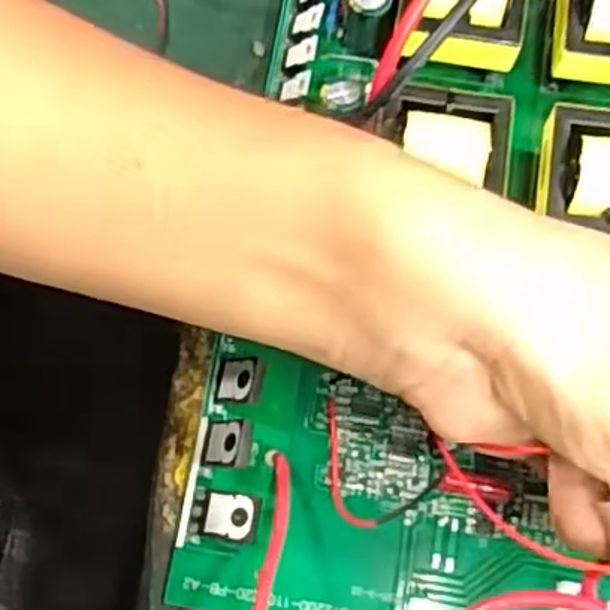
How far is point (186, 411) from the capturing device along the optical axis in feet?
1.011

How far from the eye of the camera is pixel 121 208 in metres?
0.242

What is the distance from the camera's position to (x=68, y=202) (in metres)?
0.246

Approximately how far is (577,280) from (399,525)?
4.91 inches

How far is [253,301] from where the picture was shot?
239 mm

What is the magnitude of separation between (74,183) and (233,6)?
0.161 m

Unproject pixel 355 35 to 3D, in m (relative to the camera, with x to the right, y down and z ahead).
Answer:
(0.018, -0.103, 0.353)

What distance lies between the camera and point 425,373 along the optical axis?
0.742 feet

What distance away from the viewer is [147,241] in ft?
0.789

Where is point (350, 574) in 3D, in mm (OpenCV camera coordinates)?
(15, 89, 290)

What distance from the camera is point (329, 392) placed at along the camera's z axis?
12.09 inches

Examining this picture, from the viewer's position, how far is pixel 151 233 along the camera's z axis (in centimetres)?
23.9

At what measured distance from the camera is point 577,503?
9.30 inches

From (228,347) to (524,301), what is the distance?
0.434 feet

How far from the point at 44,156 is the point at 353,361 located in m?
0.102

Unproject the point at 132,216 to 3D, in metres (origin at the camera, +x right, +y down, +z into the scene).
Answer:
(-0.047, -0.024, 0.240)
